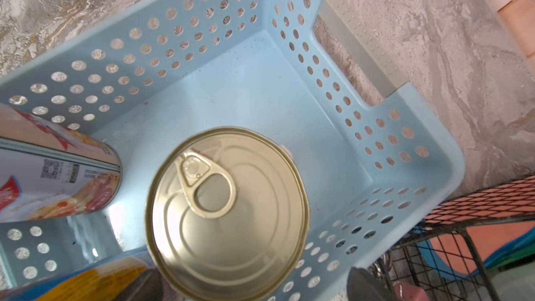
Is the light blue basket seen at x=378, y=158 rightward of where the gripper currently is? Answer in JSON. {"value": true}
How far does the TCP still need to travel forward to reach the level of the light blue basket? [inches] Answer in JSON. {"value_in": 4.4}
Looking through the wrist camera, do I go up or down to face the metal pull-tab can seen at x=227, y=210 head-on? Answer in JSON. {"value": "up"}
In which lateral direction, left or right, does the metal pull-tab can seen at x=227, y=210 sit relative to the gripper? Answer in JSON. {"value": "left"}
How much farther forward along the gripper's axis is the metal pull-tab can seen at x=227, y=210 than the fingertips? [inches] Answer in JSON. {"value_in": 0.6}
